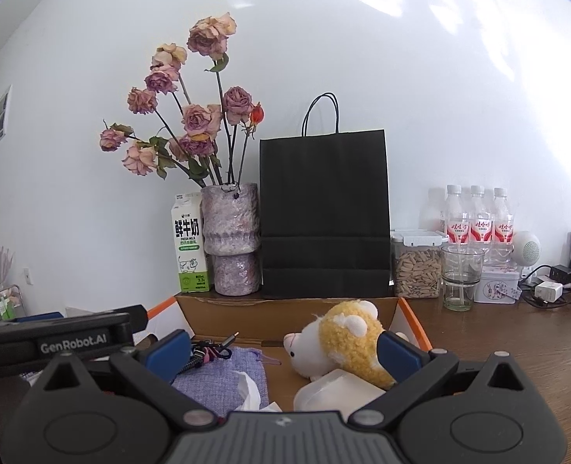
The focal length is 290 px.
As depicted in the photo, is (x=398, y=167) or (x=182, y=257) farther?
(x=182, y=257)

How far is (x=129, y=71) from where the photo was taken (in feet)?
2.406

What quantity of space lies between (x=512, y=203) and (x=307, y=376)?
614 mm

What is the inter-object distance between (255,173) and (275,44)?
34.6 centimetres

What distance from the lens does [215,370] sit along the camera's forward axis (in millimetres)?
272

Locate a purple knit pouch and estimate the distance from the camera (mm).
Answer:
[222,376], 263 mm

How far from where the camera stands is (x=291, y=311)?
37.9cm

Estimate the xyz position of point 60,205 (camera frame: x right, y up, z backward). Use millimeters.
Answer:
(-887, 133, -891)

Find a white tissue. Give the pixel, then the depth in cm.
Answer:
(251, 390), 20.0 cm

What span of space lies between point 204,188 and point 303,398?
48.5 cm

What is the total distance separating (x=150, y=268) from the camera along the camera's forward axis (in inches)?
31.60

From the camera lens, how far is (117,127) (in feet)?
1.821

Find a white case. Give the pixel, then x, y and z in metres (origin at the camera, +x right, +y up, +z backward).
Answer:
[333,392], at (0.041, -0.135, -0.217)

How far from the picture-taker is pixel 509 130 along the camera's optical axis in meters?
0.510

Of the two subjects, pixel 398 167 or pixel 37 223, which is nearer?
pixel 398 167

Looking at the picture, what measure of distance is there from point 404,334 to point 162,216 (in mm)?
695

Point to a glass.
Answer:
(459,277)

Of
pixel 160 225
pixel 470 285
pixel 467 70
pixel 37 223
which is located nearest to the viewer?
pixel 470 285

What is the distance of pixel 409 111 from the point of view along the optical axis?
573mm

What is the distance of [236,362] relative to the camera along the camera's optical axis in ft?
0.951

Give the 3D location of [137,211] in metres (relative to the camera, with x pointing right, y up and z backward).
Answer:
(-0.439, 0.071, -0.787)
